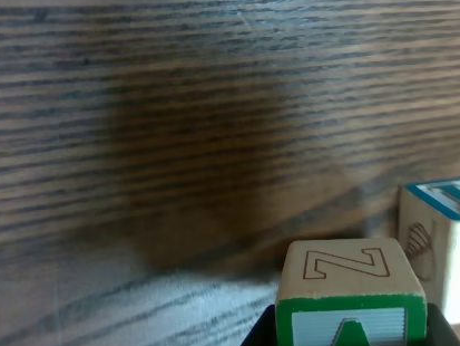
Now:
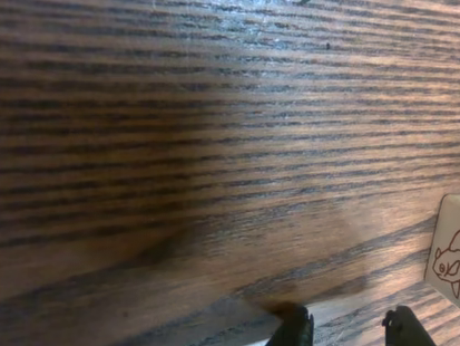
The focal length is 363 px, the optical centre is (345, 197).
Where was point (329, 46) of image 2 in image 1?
[89, 61]
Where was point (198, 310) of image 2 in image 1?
[25, 330]
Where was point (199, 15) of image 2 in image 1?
out of view
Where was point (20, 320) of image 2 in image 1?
out of view
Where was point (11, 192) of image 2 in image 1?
out of view
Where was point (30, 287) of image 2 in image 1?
out of view
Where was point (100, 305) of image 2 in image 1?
out of view
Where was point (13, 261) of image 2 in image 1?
out of view
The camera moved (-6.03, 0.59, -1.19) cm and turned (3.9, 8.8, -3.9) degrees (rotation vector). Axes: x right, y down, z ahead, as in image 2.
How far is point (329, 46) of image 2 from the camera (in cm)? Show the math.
In image 1: (89, 61)
Lens distortion: small
Without the rotation = (89, 61) rotated by (-3.9, -8.8, 3.9) degrees = (14, 52)
Disparity in x = 14 − 329 = -315 px
Pixels from centre = 14 − 345 = -331 px
Depth = (focal length × move right − pixels from centre × move ahead) ÷ disparity = (363 × (-6.03) − (-331) × (-1.19)) ÷ (-315) = (-2188.89 − 393.89) ÷ (-315) = -2582.78 ÷ (-315) = 8.2 cm
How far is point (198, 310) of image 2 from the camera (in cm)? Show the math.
In image 1: (25, 330)
Lens distortion: small
Without the rotation = (25, 330) rotated by (-3.9, -8.8, 3.9) degrees = (-115, 356)
Disparity in x = -115 − 198 = -313 px
Pixels from centre = -115 − 345 = -460 px
Depth = (focal length × move right − pixels from centre × move ahead) ÷ disparity = (363 × (-6.03) − (-460) × (-1.19)) ÷ (-313) = (-2188.89 − 547.4) ÷ (-313) = -2736.29 ÷ (-313) = 8.7 cm
